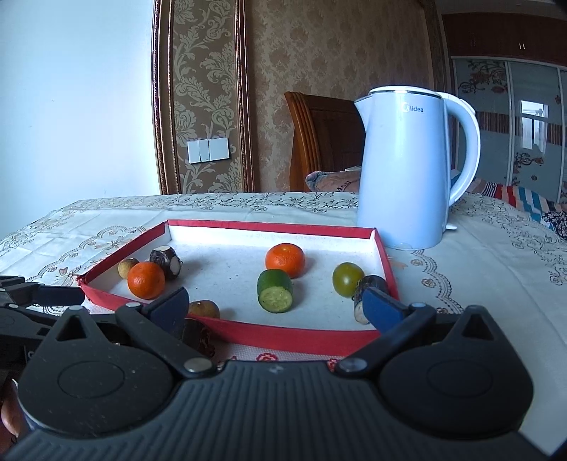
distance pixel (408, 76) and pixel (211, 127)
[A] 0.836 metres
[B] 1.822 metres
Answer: B
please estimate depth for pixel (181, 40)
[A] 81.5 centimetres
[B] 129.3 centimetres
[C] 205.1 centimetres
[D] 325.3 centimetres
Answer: A
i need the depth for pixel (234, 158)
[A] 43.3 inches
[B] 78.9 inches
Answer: A
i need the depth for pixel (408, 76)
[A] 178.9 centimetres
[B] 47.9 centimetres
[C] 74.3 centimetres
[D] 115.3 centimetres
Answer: A
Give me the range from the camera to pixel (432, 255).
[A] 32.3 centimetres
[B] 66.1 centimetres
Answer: A
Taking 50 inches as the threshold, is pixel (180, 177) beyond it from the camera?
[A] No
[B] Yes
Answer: A
